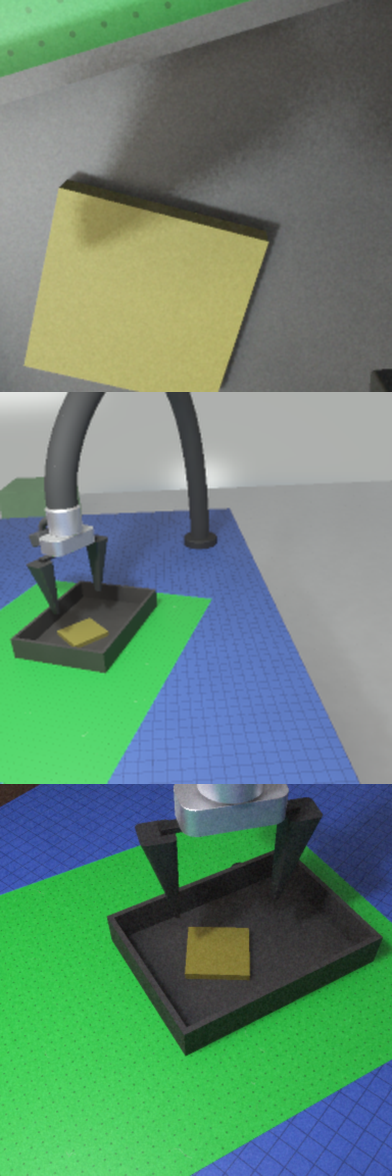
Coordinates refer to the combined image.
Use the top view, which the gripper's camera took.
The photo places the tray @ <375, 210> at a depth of 16 centimeters.
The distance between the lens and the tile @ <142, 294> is 16 centimeters.
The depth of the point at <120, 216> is 15 centimeters.
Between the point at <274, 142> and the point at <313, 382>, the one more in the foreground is the point at <274, 142>.
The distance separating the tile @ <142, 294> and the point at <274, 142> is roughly 6 centimeters.
